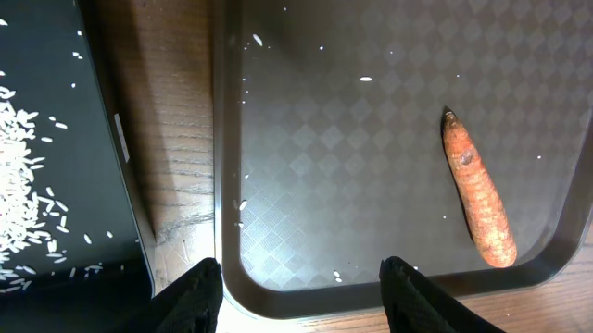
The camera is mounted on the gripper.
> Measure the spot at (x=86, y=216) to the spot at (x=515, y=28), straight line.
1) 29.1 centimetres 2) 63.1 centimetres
1
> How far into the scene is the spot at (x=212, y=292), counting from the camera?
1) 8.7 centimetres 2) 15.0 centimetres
1
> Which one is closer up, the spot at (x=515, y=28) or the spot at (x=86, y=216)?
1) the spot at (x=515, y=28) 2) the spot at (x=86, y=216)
2
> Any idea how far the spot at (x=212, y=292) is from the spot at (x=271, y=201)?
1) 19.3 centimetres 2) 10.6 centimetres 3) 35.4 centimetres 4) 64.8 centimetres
2
